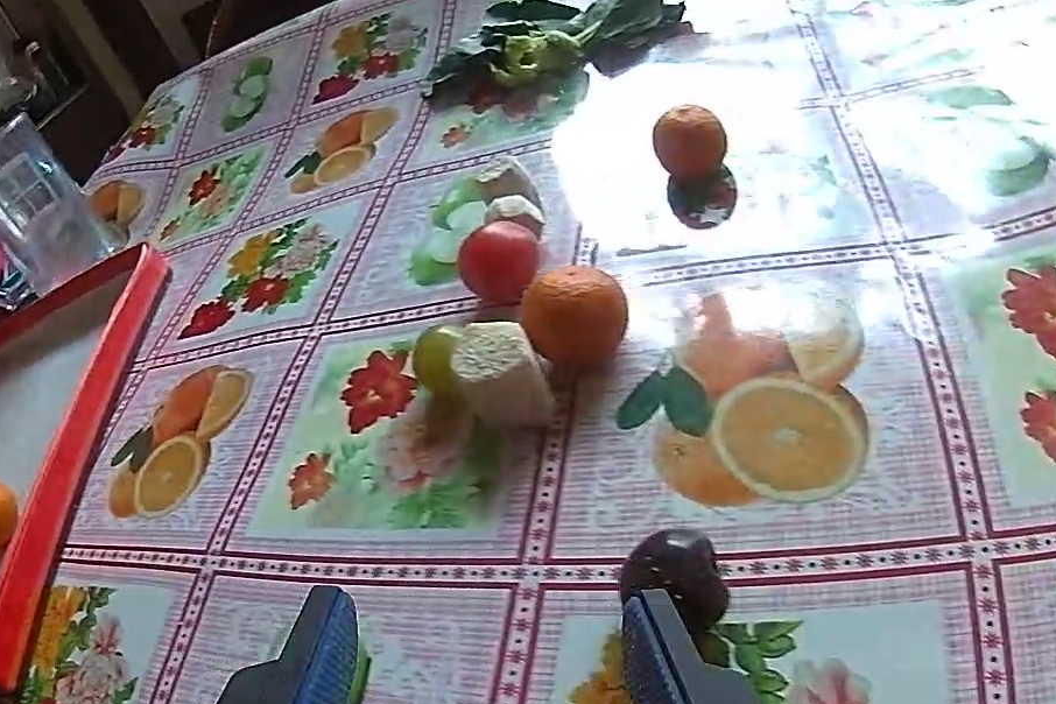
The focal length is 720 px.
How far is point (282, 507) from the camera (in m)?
0.256
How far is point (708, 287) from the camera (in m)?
0.249
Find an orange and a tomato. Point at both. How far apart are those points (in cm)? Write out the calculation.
Orange: at (796, 441), depth ≈ 19.5 cm
Tomato: at (498, 257), depth ≈ 27.2 cm
Offset across the image ≈ 11.0 cm
Depth offset = 27.2 − 19.5 = 7.7 cm
Total distance = √(offset across the image² + depth offset²) = √(11.0² + 7.7²) = 13.4 cm
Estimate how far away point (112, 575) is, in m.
0.267
